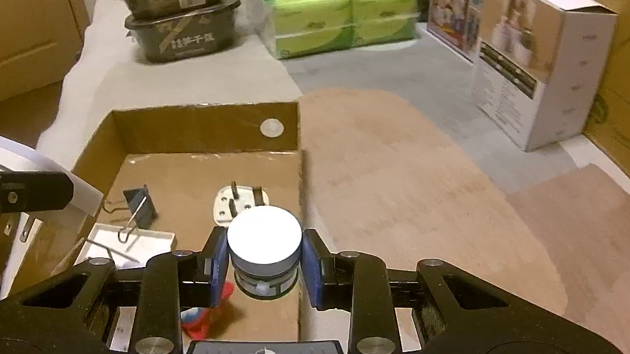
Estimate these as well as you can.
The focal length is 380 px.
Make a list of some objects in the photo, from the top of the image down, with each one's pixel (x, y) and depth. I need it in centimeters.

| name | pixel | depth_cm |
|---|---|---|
| open cardboard box | [184, 156] | 42.8 |
| black binder clip | [141, 206] | 33.5 |
| red plastic toy | [196, 322] | 24.1 |

